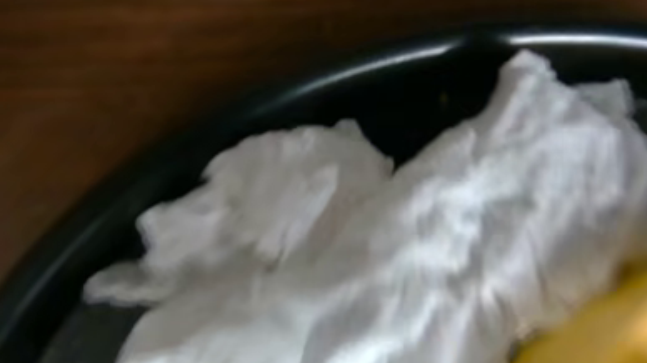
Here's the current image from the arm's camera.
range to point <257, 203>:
5 in
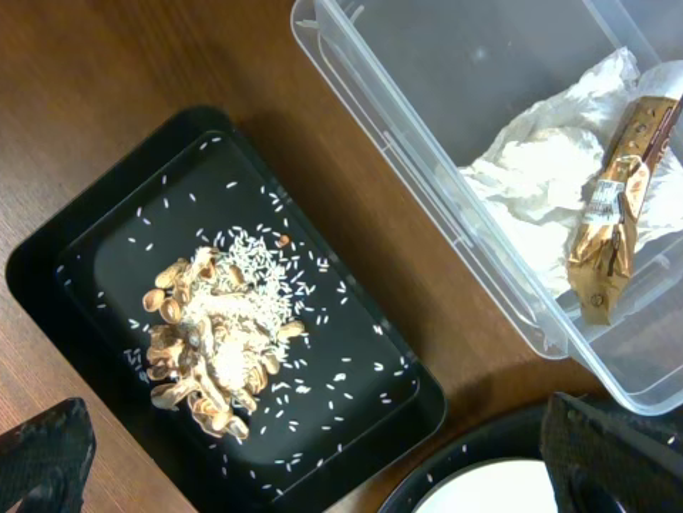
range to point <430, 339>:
14 in
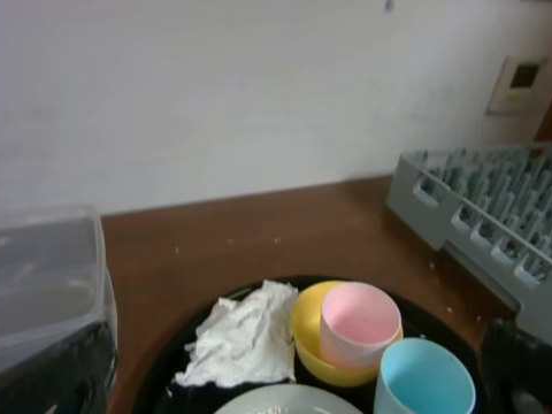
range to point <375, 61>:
26 in
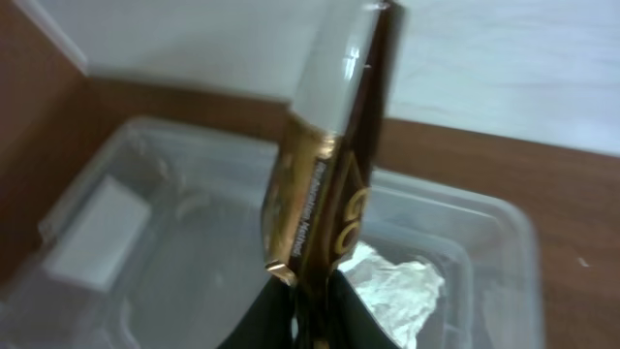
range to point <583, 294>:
10 in
